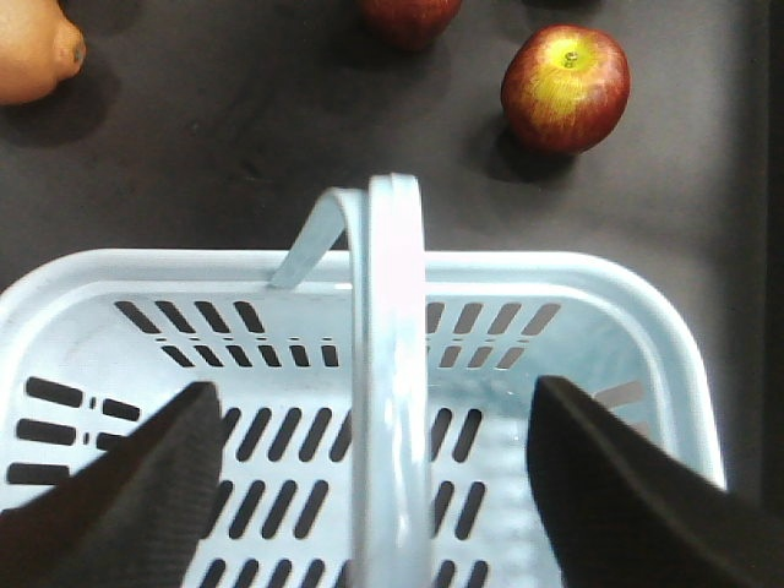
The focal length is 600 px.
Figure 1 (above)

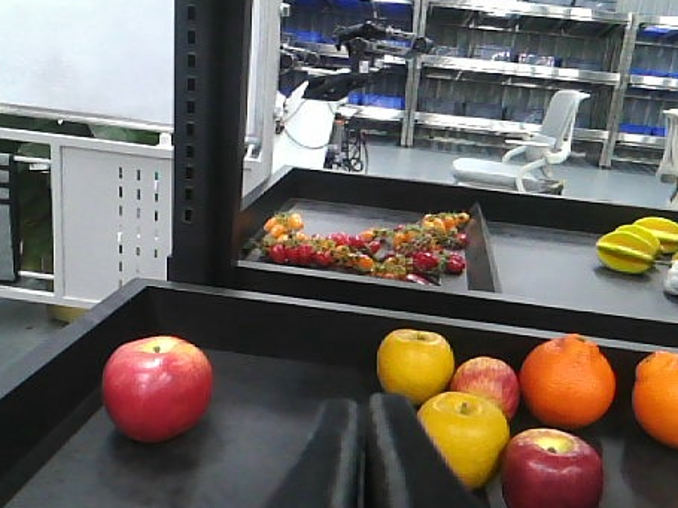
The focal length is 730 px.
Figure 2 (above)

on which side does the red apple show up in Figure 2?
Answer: left
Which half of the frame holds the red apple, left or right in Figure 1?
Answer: right
